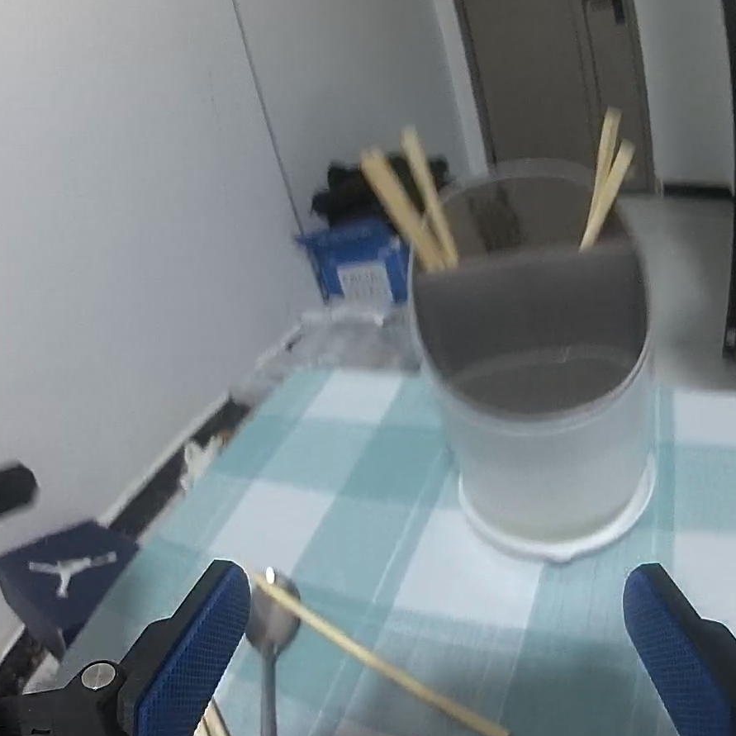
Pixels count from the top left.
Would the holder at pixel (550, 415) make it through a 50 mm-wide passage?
no
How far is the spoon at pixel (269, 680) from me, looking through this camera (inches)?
Its depth is about 9.2 in.
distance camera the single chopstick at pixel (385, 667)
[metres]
Close to 0.228 m.
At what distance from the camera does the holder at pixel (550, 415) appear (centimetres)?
Its depth is about 19.9 cm.
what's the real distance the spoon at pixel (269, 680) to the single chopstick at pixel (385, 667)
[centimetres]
Straight line: 6.6 cm.
